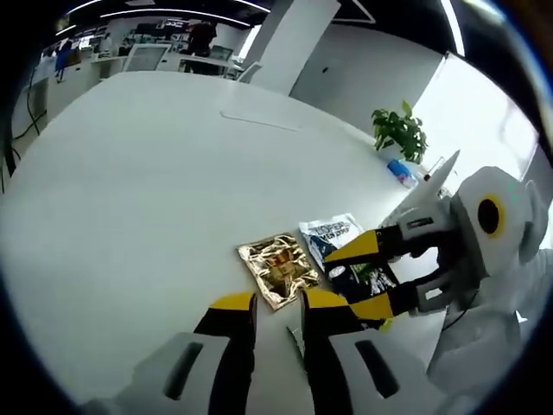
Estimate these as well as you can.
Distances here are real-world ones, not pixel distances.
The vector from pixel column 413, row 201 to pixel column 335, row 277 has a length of 13.9 cm.
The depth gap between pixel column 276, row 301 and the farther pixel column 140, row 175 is 2.3 cm.
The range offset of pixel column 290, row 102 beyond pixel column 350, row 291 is 64.3 cm.
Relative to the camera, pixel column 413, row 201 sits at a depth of 18.9 cm.
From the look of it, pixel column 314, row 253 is 18.5 cm from the camera.
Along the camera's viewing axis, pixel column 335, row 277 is 17.3 cm out.
